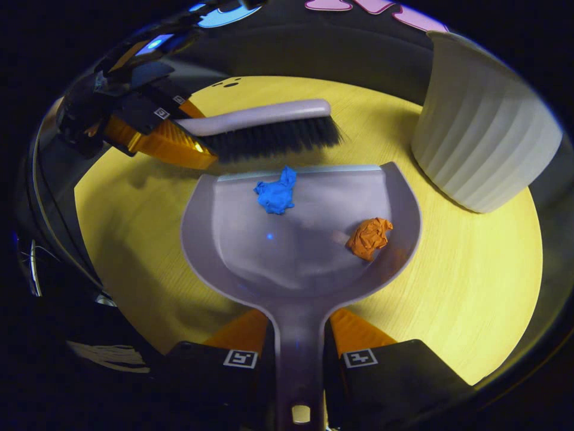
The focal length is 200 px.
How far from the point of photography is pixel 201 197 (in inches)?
7.09

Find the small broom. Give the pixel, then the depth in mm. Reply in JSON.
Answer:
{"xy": [264, 127], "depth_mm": 140}

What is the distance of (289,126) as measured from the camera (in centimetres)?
14.0

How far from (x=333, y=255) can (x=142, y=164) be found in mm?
374

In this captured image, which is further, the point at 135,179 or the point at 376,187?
the point at 135,179

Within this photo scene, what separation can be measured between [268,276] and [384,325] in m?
0.106

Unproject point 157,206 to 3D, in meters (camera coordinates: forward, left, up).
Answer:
(0.209, 0.171, 0.015)

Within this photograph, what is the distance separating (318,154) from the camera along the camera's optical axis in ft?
0.733

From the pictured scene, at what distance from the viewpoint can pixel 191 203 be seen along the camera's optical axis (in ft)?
0.544

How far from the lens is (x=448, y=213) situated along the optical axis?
155 mm

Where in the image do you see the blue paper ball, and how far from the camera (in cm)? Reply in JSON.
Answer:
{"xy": [275, 193], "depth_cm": 18.1}

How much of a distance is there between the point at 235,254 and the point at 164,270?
0.273 ft

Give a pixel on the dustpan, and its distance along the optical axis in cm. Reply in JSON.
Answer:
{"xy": [247, 239], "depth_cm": 17.4}

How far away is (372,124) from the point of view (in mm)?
259

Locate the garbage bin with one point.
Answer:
(480, 149)

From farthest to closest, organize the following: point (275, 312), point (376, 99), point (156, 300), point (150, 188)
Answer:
1. point (376, 99)
2. point (150, 188)
3. point (156, 300)
4. point (275, 312)

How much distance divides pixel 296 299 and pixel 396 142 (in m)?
0.267

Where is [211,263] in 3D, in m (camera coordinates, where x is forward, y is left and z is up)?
(0.151, 0.065, -0.046)

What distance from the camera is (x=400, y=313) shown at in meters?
0.112

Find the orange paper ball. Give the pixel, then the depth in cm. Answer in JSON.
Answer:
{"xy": [369, 237], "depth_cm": 14.6}

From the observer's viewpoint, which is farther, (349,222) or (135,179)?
(135,179)

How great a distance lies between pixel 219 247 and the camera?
0.174 meters

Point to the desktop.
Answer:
(467,287)
